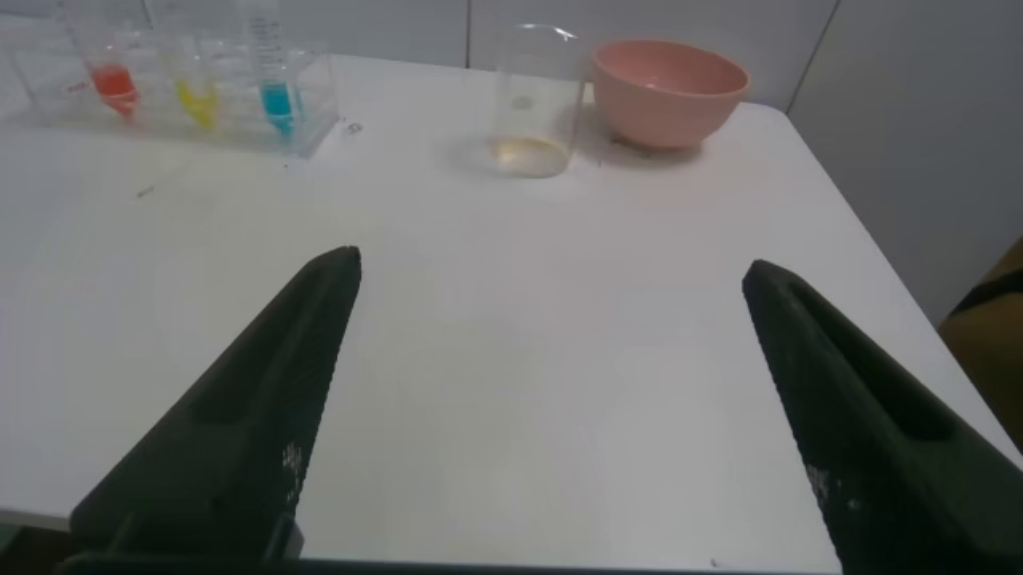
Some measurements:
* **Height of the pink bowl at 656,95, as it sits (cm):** 7
